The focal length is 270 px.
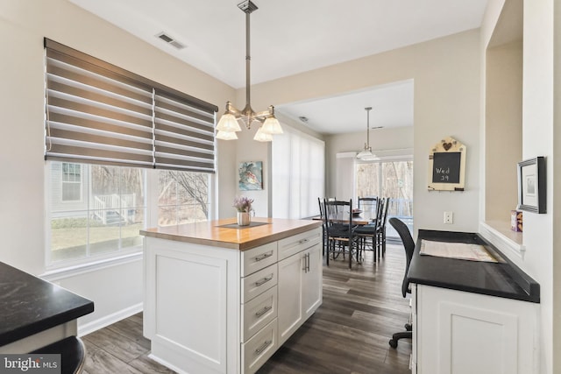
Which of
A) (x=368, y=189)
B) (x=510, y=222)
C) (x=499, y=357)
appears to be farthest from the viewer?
(x=368, y=189)

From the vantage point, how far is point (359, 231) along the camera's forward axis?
4.54 m

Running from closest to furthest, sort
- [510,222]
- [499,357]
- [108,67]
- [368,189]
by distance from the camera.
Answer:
1. [499,357]
2. [510,222]
3. [108,67]
4. [368,189]

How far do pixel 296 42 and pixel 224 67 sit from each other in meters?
1.01

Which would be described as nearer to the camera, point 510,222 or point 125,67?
point 510,222

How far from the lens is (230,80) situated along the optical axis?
3.68 m

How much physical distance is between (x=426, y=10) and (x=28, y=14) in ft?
10.2

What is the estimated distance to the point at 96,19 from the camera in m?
2.35

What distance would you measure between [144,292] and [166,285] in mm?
250

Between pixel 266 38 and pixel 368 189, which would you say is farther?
pixel 368 189

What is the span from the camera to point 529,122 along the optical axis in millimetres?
1201

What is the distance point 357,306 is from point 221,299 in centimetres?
176

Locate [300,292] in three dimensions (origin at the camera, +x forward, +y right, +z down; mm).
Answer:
(2275, 169, 902)

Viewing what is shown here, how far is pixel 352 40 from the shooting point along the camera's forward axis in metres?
2.71

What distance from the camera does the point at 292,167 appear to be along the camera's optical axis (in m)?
5.36

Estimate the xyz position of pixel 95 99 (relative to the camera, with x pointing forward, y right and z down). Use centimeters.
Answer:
(233, -163, -77)

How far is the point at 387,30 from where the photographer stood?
253 centimetres

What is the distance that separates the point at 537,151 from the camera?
3.64 ft

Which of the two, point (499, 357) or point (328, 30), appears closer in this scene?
point (499, 357)

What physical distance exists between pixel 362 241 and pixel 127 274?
13.3 ft

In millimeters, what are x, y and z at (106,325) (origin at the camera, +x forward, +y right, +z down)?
(2410, -1580, 1258)

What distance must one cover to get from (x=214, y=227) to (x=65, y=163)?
4.51 ft

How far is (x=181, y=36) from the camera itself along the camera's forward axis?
2650mm
